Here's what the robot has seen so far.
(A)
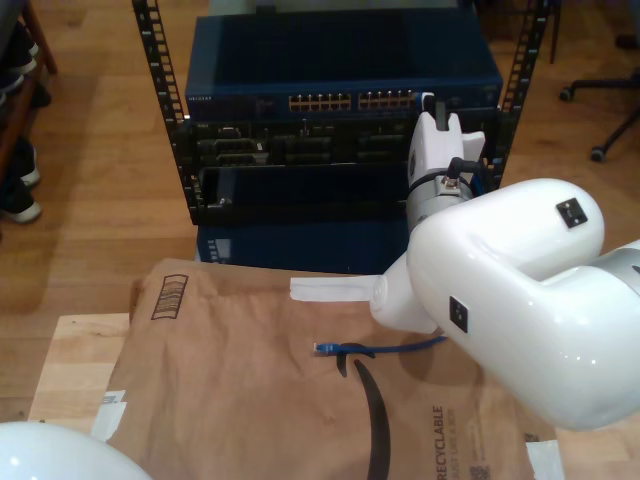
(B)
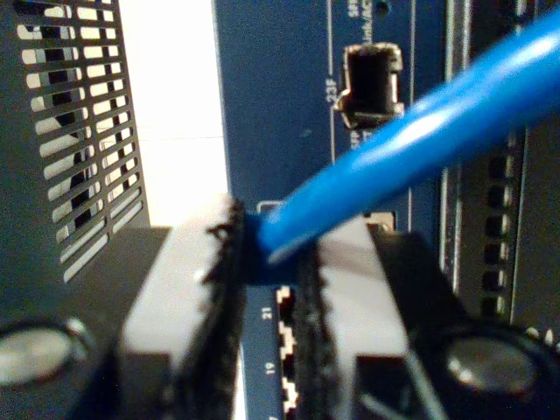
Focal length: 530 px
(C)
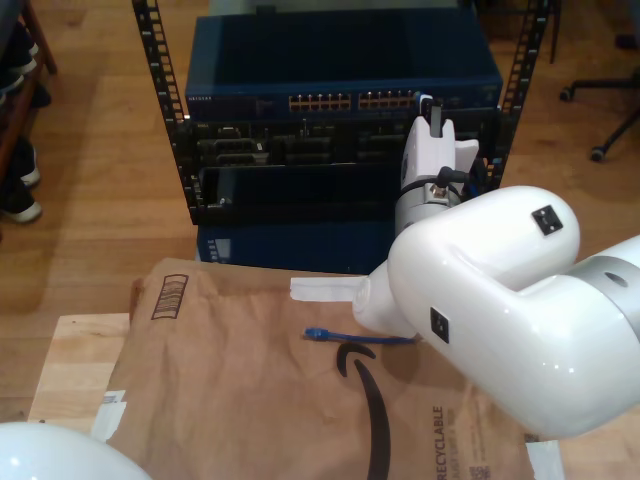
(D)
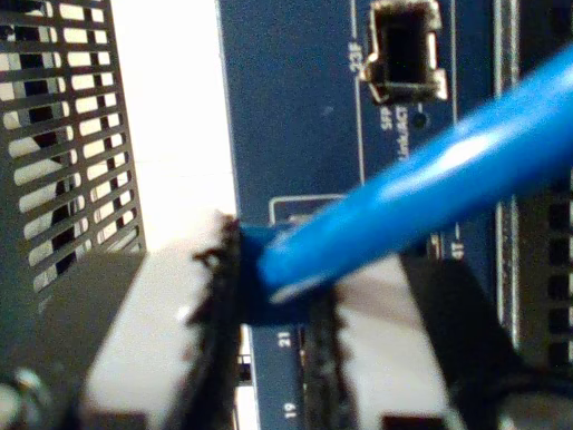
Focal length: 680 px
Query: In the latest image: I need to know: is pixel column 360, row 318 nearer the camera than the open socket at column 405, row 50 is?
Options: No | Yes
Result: Yes
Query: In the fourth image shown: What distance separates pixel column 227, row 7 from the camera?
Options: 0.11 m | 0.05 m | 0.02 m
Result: 0.11 m
